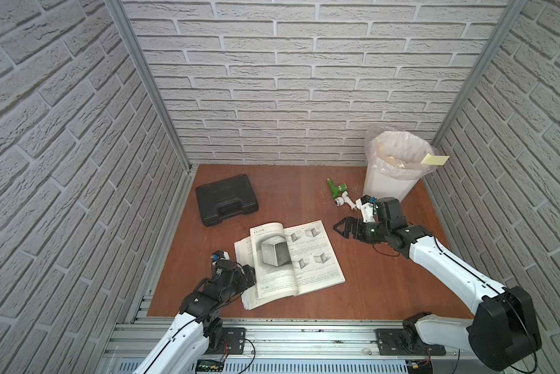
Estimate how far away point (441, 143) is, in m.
1.11
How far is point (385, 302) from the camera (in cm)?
83.5
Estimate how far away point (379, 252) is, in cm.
71.6
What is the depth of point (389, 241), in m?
0.64
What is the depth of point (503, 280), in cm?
78.4
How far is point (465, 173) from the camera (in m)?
0.96
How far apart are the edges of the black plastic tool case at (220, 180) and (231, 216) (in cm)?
16.9
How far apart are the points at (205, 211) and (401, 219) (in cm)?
73.4
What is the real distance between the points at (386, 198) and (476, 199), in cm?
45.1
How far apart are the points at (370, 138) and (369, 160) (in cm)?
9.3
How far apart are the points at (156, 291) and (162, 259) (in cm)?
13.1
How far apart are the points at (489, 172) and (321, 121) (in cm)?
63.7
